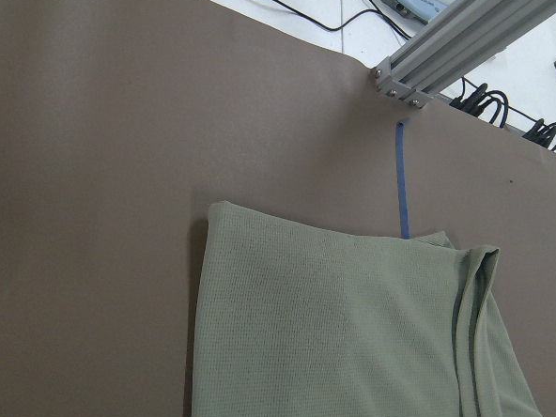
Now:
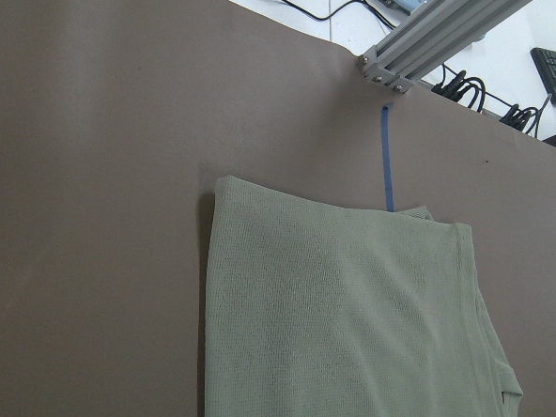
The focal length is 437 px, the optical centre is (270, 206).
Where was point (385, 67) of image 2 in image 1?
[400, 80]
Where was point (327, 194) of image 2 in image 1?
[334, 220]
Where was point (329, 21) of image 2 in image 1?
[340, 31]
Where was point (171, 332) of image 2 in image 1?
[153, 380]
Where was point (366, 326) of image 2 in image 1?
[377, 369]
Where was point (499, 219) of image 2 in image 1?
[524, 245]
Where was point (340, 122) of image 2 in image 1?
[350, 140]
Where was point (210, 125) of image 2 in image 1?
[206, 144]
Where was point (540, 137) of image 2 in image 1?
out of view
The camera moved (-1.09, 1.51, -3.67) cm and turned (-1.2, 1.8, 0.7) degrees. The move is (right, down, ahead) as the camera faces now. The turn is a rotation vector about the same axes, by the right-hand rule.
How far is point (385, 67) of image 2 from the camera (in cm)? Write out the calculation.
In image 1: (400, 80)
Lens distortion: small
Without the rotation = (400, 80) rotated by (1.2, -1.8, -0.7) degrees = (384, 70)
Parallax in y = 70 − 67 = 3 px, too small to triangulate
Depth ≈ 49.3 cm
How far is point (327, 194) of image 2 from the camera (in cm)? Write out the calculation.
In image 1: (334, 220)
Lens distortion: small
Without the rotation = (334, 220) rotated by (1.2, -1.8, -0.7) degrees = (320, 210)
Parallax in y = 210 − 194 = 16 px
Pixels from centre = 210 − 206 = 4 px
Depth = (focal length × move down − pixels from centre × move ahead) / parallax = (437 × 1.51 − 4 × (-3.67)) / 16 = (659.87 − (-14.68)) / 16 = 674.55 / 16 = 42.2 cm
